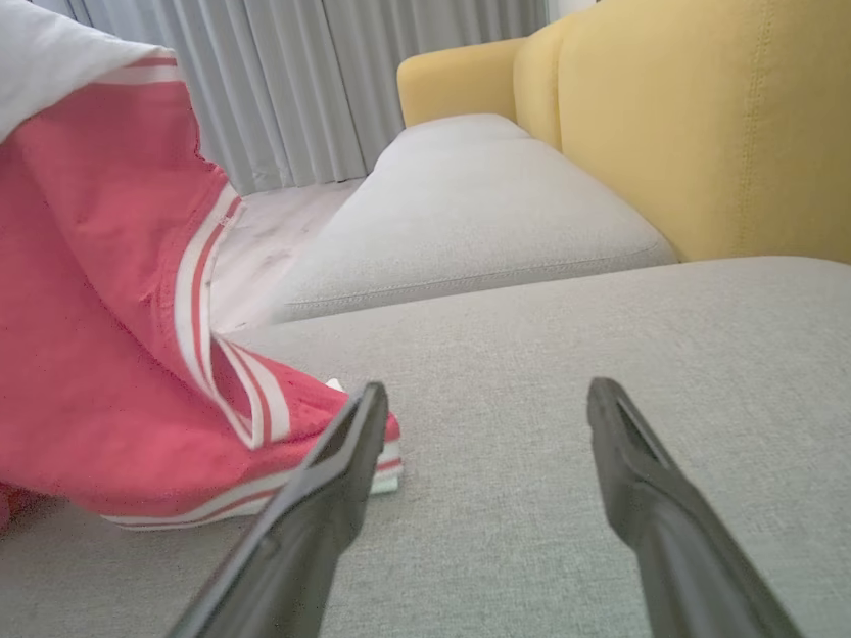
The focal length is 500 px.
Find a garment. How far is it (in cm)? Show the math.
Location: (51, 379)
Opposite edges: (83, 506), (106, 72)
Apparent size = √((106 − 83)² + (506 − 72)²) = 435 px
Real size ≈ 20.4 cm
Depth = focal length × real size / apparent size = 500 × 20.4 / 435 = 23.4 cm
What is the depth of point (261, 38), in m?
3.294
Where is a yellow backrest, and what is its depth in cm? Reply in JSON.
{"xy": [782, 78], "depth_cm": 50.3}
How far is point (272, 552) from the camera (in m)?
0.069
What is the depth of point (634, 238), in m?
0.662
